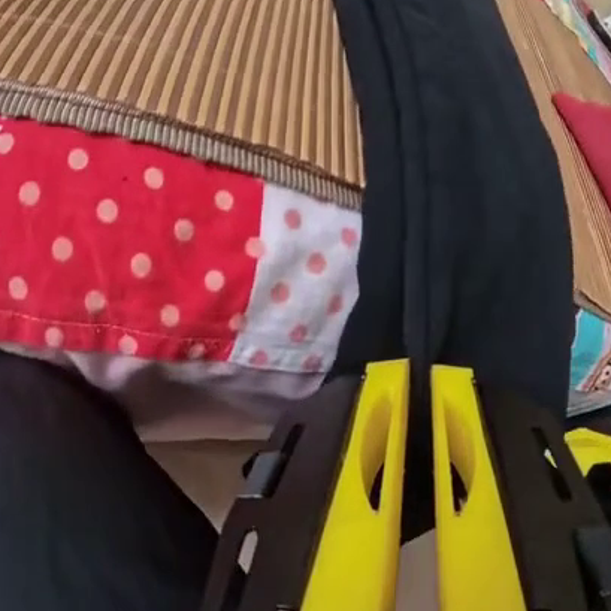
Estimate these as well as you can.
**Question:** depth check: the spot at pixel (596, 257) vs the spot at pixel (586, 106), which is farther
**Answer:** the spot at pixel (586, 106)

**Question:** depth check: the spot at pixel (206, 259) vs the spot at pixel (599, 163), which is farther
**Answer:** the spot at pixel (599, 163)

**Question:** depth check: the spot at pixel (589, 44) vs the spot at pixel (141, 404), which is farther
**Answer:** the spot at pixel (589, 44)

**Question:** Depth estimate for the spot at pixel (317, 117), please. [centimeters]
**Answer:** ~24.3 cm

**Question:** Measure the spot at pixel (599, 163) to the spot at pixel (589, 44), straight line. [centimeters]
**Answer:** ~91.1 cm

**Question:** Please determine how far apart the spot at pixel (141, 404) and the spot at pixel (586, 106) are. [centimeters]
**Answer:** ~75.7 cm

